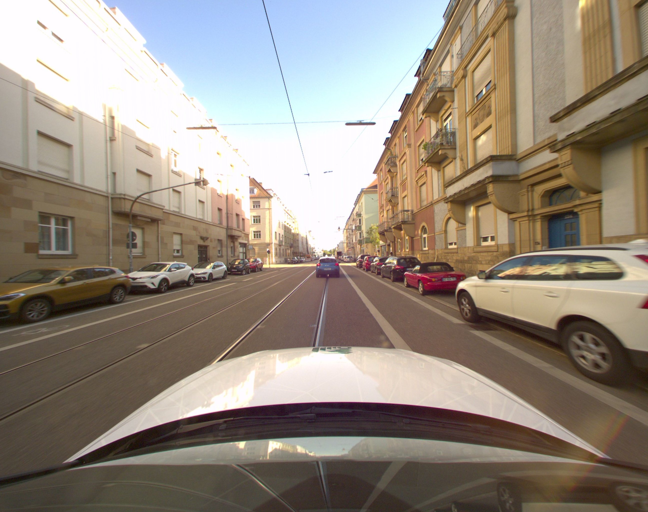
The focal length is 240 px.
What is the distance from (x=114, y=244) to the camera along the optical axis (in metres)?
14.1

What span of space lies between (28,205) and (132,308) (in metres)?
7.20

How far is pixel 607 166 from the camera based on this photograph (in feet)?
20.5

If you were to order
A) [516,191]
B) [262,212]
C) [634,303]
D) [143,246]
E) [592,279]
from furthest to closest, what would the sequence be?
[262,212] > [143,246] > [516,191] > [592,279] > [634,303]

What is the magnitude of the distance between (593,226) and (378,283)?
27.6ft

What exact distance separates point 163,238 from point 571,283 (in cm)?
2171

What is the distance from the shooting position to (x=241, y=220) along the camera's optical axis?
32254mm

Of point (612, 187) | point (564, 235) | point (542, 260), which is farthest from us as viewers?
point (564, 235)

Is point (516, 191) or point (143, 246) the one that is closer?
point (516, 191)

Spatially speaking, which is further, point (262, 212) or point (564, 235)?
point (262, 212)

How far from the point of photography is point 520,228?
9.49m

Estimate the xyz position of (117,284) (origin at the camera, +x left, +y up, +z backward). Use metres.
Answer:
(8.38, -1.17, -9.64)

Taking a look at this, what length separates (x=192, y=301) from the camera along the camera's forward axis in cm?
898

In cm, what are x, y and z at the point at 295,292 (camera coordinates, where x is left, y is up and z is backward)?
(140, -159, -1023)

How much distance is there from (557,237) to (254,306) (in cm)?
1063

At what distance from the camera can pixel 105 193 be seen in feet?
44.5

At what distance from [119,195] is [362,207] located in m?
46.4

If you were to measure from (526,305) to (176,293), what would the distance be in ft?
43.9

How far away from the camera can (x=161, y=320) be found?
245 inches

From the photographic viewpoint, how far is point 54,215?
1125 cm

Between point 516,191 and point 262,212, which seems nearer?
point 516,191

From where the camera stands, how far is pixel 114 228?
14.1 m

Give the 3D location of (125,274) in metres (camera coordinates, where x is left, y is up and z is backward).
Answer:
(8.51, -0.83, -10.15)
